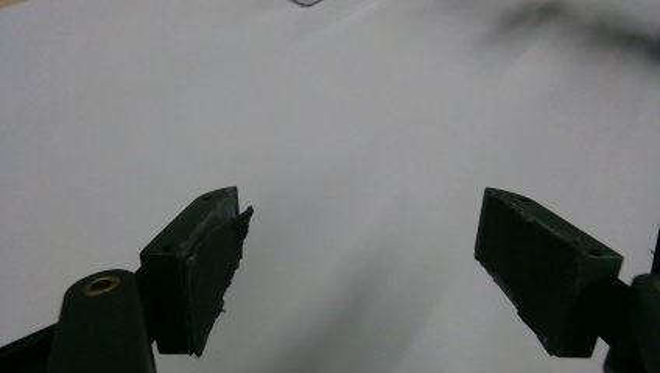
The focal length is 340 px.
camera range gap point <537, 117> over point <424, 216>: 6.3 cm
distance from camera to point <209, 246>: 7.7 cm
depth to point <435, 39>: 32.1 cm
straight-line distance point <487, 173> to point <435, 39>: 16.0 cm
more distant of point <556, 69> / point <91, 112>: Point <556, 69>
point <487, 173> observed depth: 22.9 cm
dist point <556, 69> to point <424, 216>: 22.4 cm
